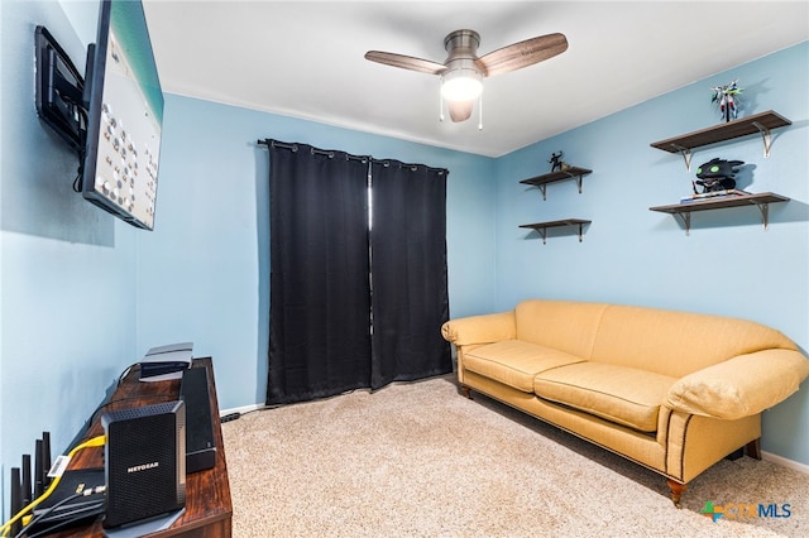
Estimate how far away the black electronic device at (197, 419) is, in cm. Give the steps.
Endpoints: (194, 365), (202, 470)
True size: about 33.2 cm
Apparent size = sqrt((202 - 194)^2 + (470 - 365)^2) = 105 px
Focal length: about 360 px
Distance = focal length * true size / apparent size = 360 * 33.2 / 105 = 113.8 cm
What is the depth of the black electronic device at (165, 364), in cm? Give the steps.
Endpoints: (139, 365), (192, 358)
True size: about 26.3 cm
Apparent size = sqrt((192 - 139)^2 + (365 - 358)^2) = 53 px
Distance = focal length * true size / apparent size = 360 * 26.3 / 53 = 178.6 cm
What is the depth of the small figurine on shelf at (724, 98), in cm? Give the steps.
Endpoints: (728, 82), (728, 122)
True size: about 24.5 cm
Apparent size = 122 - 82 = 40 px
Distance = focal length * true size / apparent size = 360 * 24.5 / 40 = 220.5 cm
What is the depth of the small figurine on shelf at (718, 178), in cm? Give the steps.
Endpoints: (696, 170), (744, 164)
True size: about 30.1 cm
Apparent size = sqrt((744 - 696)^2 + (170 - 164)^2) = 48 px
Distance = focal length * true size / apparent size = 360 * 30.1 / 48 = 225.8 cm
